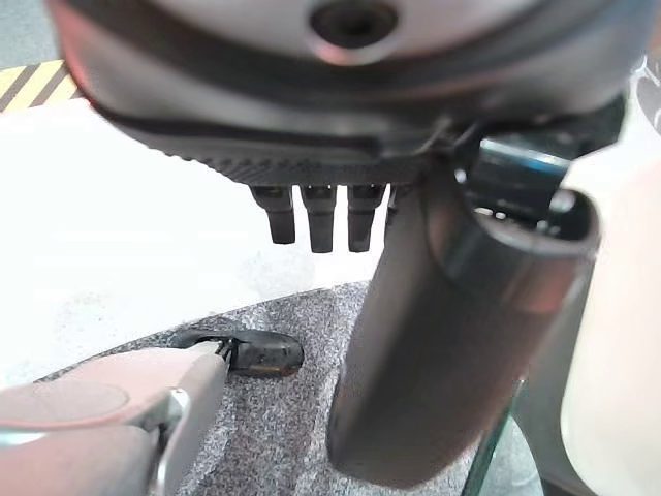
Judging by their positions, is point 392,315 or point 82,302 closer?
point 392,315

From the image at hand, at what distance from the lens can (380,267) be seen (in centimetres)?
8.4

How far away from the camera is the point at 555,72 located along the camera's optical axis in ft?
0.160

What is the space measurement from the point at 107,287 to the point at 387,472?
55.5cm

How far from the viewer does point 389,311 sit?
0.251 feet

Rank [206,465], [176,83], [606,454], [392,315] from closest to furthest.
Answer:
[176,83]
[392,315]
[606,454]
[206,465]

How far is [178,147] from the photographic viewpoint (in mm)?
64

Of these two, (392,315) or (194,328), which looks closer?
(392,315)

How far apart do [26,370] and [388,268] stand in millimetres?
623

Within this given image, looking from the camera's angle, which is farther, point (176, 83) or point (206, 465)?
point (206, 465)

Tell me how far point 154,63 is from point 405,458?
0.106 m

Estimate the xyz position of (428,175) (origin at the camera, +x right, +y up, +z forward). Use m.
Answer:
(0.018, 0.019, 0.066)

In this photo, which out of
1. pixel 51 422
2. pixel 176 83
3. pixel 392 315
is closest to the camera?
pixel 176 83

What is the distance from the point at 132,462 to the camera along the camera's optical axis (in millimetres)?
134

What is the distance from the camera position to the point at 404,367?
0.244ft

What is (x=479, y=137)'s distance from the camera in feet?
0.187

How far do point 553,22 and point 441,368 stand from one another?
0.064 metres

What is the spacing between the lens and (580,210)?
0.064 m

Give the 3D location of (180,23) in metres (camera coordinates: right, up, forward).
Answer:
(-0.024, 0.035, 0.045)

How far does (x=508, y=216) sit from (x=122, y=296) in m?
0.580

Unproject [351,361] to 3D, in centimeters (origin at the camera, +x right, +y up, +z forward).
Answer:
(0.2, -3.3, 10.1)

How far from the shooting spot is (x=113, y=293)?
1.598ft

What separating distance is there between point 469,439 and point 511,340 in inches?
1.44
